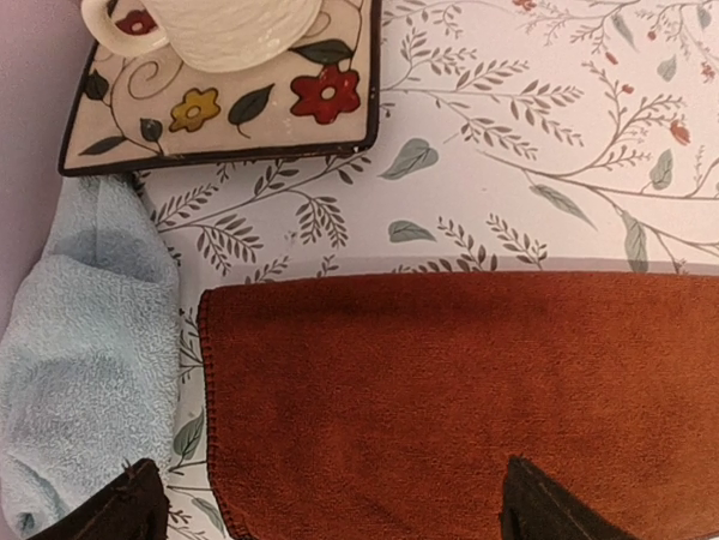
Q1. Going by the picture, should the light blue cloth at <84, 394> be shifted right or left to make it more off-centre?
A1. left

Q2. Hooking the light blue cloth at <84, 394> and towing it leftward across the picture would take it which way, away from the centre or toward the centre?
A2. away from the centre

